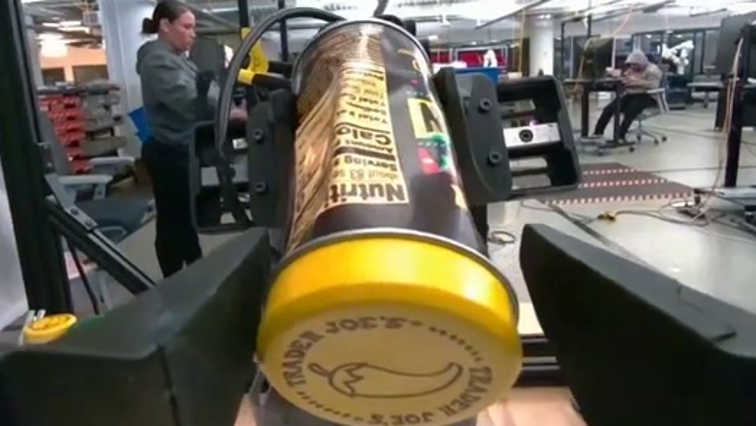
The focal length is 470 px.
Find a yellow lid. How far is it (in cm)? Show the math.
Pixel: (391, 344)
Edges: (258, 333), (517, 333)
Apparent size = 517 - 258 = 259 px
True size ≈ 4.5 cm
Depth = focal length * true size / apparent size = 470 * 4.5 / 259 = 8.2 cm
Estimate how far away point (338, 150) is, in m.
0.11
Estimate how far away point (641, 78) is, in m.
4.98
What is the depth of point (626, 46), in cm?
505.5
